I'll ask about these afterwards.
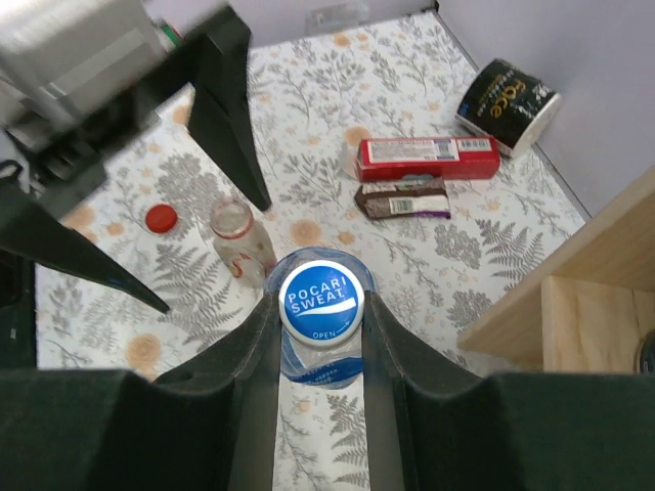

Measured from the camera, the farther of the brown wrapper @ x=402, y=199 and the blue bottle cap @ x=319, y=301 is the brown wrapper.
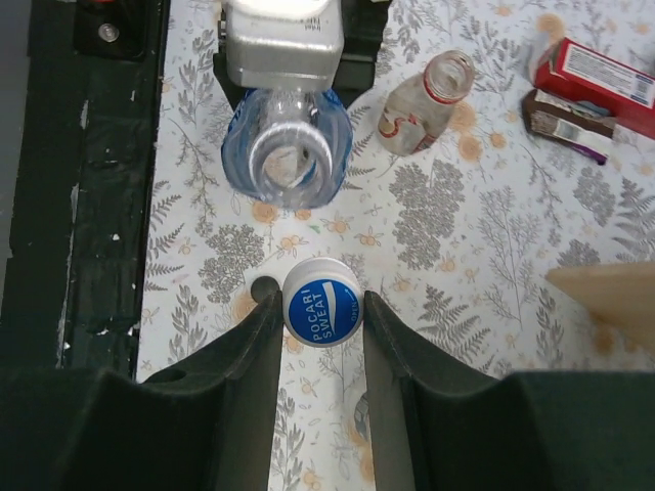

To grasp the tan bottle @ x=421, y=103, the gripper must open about fifty-six millimetres.
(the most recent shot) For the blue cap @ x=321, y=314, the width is twenty-seven millimetres.
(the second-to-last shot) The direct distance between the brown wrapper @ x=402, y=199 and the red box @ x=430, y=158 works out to seventy millimetres.
